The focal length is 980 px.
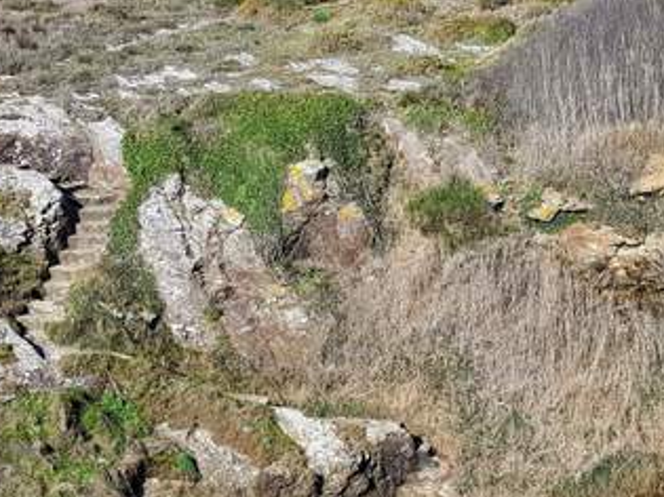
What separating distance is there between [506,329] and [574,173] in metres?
2.75

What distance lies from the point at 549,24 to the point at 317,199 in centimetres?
694

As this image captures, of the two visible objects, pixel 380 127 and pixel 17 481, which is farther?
pixel 380 127

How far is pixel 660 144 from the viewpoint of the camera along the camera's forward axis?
36.6 feet

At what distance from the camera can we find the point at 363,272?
11211 mm

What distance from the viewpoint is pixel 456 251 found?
36.3ft

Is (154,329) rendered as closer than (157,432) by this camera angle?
No

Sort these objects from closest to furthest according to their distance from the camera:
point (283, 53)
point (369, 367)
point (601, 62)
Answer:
1. point (369, 367)
2. point (601, 62)
3. point (283, 53)

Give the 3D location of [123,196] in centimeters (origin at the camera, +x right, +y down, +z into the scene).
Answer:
(-251, -63, 1241)

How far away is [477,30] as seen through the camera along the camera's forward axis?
63.0 feet

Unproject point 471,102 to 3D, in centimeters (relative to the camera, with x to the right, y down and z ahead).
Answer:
(201, -211, 1400)

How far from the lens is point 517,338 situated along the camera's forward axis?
9.60 metres

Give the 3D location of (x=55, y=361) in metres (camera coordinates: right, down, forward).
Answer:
(-2.52, 1.05, 9.45)

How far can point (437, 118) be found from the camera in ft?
43.8

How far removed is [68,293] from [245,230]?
84.5 inches

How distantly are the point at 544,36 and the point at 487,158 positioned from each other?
12.6 ft

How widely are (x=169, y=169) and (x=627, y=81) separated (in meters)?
5.96

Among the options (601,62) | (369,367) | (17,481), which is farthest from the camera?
(601,62)

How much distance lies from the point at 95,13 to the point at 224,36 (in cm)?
377

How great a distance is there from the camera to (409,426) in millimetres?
9097

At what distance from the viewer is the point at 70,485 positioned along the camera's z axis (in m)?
7.92

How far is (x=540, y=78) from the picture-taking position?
13.7 metres

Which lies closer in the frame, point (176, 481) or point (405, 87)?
point (176, 481)
